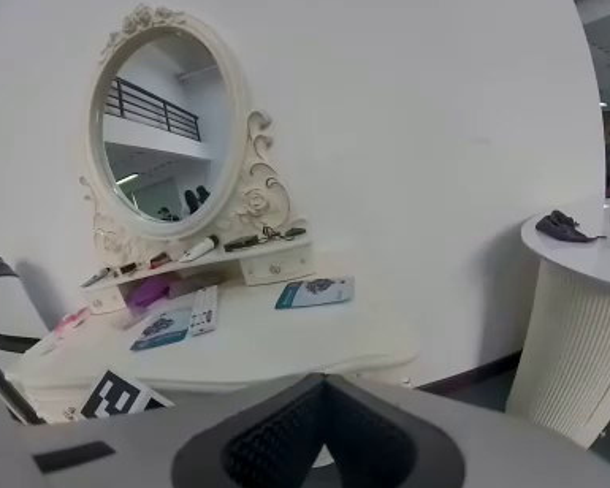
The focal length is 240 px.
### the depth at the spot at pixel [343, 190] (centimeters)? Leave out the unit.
63.4

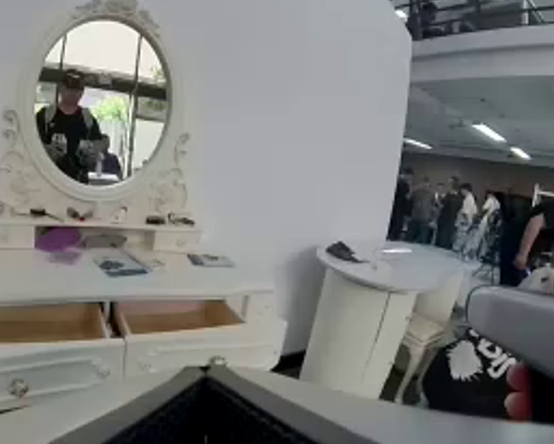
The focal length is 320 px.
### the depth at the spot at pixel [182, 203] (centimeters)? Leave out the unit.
116.5

